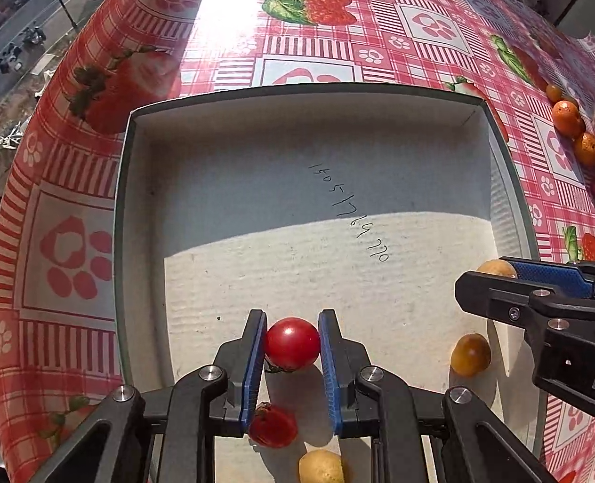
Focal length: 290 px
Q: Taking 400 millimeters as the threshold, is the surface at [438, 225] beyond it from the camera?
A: no
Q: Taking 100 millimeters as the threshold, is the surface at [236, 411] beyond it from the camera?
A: no
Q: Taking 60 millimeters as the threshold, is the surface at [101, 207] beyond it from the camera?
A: yes
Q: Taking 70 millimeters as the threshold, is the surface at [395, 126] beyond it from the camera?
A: yes
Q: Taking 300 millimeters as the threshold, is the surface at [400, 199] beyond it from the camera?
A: no
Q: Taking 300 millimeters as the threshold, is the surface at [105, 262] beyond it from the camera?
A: no
